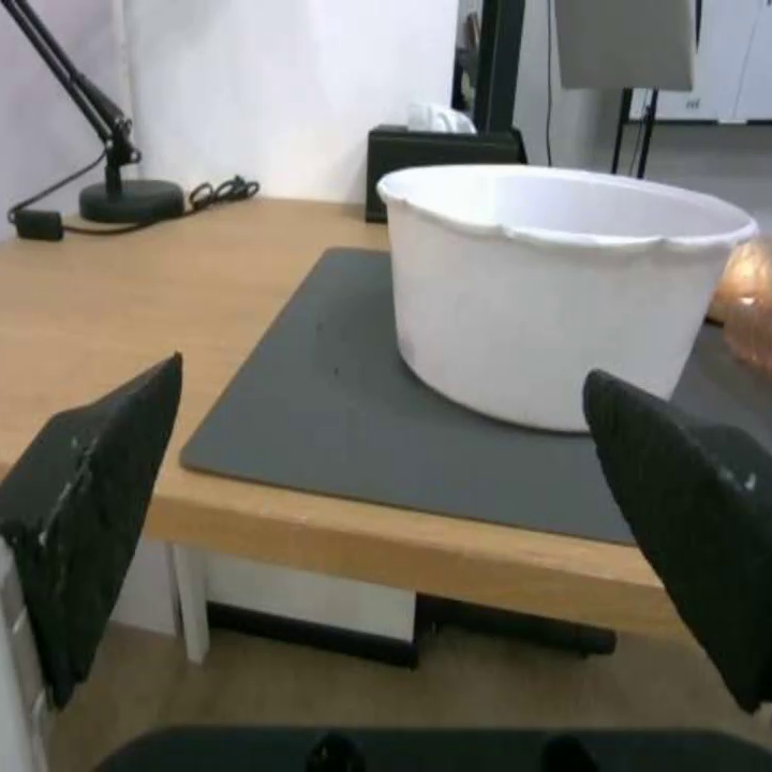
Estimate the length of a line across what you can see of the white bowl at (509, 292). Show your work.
Real size: about 18.0 cm
Edge pixels: (393, 277), (702, 319)
Apparent size = sqrt((702 - 393)^2 + (319 - 277)^2) = 312 px
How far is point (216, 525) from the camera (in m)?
0.285
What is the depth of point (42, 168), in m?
0.935
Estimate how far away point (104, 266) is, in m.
0.560
